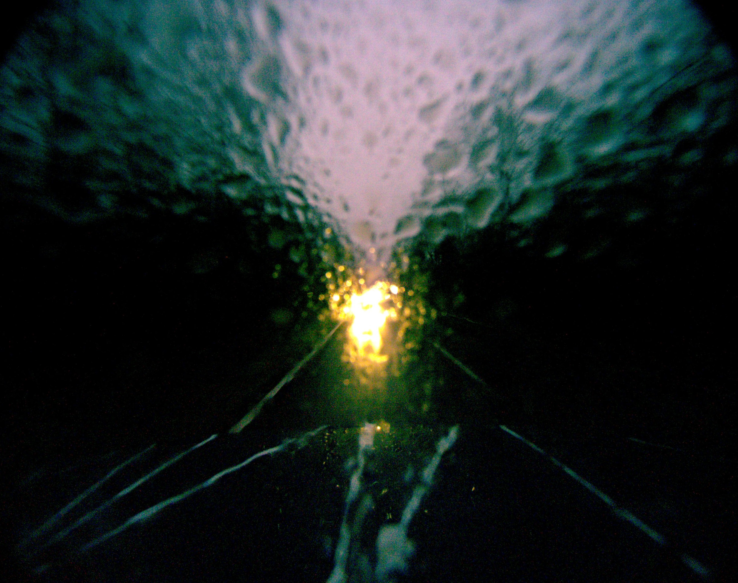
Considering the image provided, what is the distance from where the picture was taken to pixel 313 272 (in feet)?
149

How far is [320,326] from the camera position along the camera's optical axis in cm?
1397

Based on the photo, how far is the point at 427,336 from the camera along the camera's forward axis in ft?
29.7

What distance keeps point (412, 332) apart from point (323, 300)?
36.5m

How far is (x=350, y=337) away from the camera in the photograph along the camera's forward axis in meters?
9.72

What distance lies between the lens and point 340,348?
25.2 ft

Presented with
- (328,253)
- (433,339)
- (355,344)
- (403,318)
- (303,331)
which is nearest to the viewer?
(355,344)

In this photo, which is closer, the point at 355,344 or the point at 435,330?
the point at 355,344

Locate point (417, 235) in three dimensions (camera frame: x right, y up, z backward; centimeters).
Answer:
(1161, 1446, -6351)

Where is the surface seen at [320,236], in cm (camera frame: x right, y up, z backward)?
(-1042, 1215, -5415)

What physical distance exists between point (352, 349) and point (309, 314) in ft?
46.6

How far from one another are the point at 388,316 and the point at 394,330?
603cm

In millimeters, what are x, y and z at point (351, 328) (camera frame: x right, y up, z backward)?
(-879, -1574, -12097)

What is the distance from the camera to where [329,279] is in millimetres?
54033

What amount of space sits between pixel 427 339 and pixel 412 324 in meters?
3.89

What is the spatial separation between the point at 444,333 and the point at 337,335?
13.6 feet

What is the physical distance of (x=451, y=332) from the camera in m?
10.4

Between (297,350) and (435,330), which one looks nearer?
(297,350)

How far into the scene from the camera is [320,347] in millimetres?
8054

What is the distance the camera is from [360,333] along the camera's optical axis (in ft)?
34.7

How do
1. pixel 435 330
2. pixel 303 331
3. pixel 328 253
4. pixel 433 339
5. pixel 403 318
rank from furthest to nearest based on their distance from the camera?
1. pixel 328 253
2. pixel 403 318
3. pixel 303 331
4. pixel 435 330
5. pixel 433 339

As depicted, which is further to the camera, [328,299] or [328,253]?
[328,253]

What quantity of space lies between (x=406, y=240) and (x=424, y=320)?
59.7 meters
